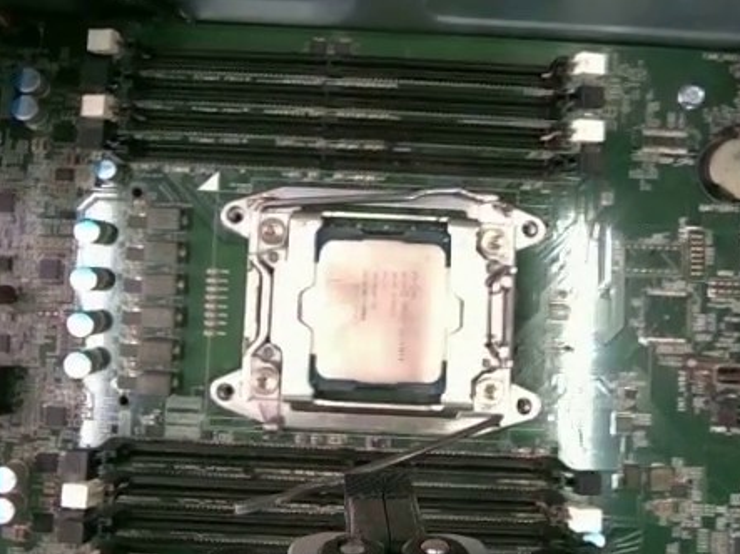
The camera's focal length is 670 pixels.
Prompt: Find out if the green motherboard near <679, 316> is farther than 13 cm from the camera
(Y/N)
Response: Y

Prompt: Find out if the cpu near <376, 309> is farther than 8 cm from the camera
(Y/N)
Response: Y

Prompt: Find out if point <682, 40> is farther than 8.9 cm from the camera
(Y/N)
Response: Y

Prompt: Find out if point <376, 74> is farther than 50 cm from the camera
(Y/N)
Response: N

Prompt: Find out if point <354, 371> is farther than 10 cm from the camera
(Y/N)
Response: Y

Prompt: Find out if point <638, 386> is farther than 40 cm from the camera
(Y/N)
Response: N

